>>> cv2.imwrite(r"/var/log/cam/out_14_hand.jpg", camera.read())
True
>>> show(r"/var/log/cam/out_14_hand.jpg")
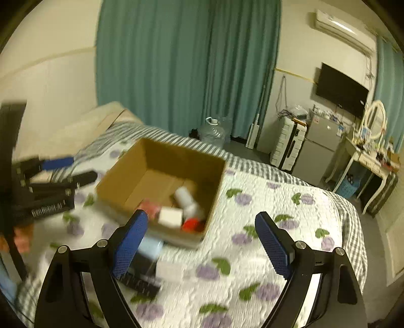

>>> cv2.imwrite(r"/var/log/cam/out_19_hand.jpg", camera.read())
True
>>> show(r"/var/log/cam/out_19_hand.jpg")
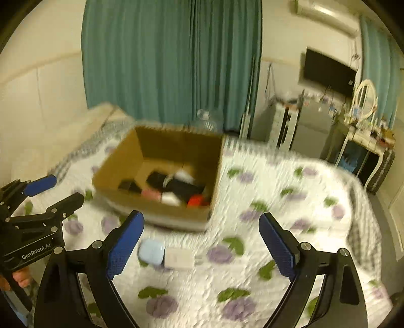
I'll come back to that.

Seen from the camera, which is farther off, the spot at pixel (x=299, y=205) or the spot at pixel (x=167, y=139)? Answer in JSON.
{"result": "spot at pixel (x=167, y=139)"}

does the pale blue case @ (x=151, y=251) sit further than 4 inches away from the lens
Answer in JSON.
{"result": true}

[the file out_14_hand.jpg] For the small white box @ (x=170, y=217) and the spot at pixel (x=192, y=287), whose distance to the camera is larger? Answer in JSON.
{"result": "small white box @ (x=170, y=217)"}

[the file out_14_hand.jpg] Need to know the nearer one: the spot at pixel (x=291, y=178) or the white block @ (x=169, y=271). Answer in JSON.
{"result": "white block @ (x=169, y=271)"}

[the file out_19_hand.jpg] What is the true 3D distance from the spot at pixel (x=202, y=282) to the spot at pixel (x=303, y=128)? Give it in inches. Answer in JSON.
{"result_in": 67.7}

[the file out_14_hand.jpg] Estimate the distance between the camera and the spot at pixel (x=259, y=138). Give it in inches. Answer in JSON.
{"result_in": 81.5}

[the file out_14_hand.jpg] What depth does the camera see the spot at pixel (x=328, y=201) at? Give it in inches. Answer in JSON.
{"result_in": 13.5}

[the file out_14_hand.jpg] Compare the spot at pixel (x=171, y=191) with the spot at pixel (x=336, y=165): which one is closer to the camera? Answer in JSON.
{"result": "spot at pixel (x=171, y=191)"}

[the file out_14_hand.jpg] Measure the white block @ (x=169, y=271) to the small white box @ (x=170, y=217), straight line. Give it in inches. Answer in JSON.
{"result_in": 4.5}

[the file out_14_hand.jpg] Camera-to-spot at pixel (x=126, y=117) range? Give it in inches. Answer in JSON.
{"result_in": 29.2}

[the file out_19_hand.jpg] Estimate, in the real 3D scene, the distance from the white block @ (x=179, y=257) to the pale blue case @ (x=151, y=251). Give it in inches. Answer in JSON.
{"result_in": 2.1}

